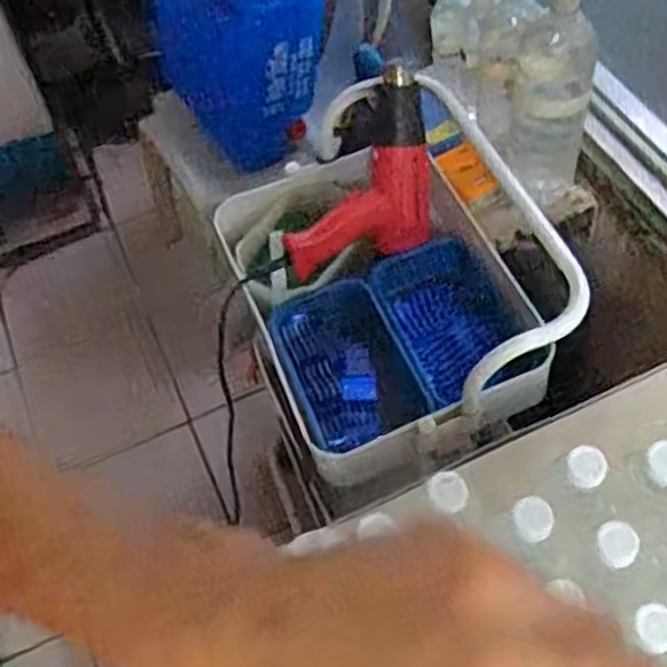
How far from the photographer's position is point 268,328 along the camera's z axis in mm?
1003

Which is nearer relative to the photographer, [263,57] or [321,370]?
[321,370]

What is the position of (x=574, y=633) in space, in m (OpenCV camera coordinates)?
(0.068, 0.084, 0.226)

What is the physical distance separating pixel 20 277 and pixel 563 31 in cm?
161.9

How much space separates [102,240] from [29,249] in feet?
0.619

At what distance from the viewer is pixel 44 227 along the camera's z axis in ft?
6.934

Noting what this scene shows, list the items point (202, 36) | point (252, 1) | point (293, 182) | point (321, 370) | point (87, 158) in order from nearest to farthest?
point (321, 370) → point (293, 182) → point (252, 1) → point (202, 36) → point (87, 158)

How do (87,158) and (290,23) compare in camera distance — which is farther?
(87,158)

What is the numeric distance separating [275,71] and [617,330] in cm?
76.7

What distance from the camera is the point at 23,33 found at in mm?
2141

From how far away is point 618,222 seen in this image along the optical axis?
107.7 centimetres

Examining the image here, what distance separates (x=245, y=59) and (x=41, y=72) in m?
0.934

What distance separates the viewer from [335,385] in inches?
37.80

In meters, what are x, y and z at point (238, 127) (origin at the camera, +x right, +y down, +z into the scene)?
(-0.194, -0.424, 1.695)

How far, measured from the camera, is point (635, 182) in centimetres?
105.5

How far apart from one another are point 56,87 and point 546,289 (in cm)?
167.2

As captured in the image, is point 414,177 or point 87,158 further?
point 87,158

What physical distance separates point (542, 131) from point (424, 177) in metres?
0.161

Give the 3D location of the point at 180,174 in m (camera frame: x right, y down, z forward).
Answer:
(-0.342, -0.356, 1.850)

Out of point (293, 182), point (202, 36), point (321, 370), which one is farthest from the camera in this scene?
point (202, 36)

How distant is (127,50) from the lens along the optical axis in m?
2.201

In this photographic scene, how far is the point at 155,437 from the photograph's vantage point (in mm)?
1676

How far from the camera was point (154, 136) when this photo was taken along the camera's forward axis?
1.740m
